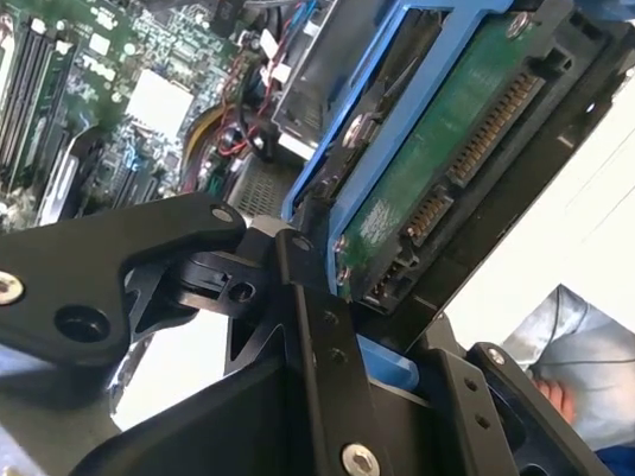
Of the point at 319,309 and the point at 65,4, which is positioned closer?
the point at 319,309

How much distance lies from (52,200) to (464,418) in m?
0.39

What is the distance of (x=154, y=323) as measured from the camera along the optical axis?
98 millimetres

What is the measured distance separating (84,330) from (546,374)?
3.202ft

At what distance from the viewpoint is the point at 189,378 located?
14.48 inches

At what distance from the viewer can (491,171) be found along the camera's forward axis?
9.5 cm

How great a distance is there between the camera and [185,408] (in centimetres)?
7.0

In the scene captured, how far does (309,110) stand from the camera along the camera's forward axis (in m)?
0.31

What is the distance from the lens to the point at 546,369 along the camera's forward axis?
88.2 centimetres

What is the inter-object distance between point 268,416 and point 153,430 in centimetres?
1.8

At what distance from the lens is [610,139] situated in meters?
0.46

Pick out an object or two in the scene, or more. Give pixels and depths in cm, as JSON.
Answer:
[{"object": "disk", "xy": [451, 150], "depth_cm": 10.1}]

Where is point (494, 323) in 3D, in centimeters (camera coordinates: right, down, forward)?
(22.1, 10.7, 57.7)

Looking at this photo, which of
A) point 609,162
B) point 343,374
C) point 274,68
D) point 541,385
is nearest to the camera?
point 343,374

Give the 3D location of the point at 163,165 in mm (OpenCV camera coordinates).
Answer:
(-145, -68, 447)

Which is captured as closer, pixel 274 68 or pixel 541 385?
pixel 274 68

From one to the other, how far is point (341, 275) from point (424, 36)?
78 mm

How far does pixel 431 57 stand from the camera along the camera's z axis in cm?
12.3
